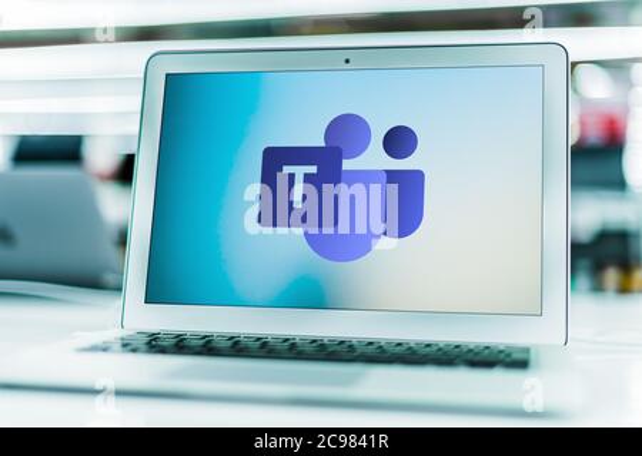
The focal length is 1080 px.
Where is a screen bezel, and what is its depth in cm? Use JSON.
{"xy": [344, 317], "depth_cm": 73.8}
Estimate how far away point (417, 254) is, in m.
0.740
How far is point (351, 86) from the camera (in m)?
0.784
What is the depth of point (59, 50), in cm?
107.5
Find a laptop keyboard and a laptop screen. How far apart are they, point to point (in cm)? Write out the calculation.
Laptop keyboard: pixel (318, 349), depth ≈ 72.0 cm
Laptop screen: pixel (351, 191), depth ≈ 76.0 cm
Difference across the image ≈ 10.9 cm
Depth difference = 76.0 - 72.0 = 4.0 cm
Total distance = √(difference across the image² + depth difference²) = √(10.9² + 4.0²) = 11.6 cm
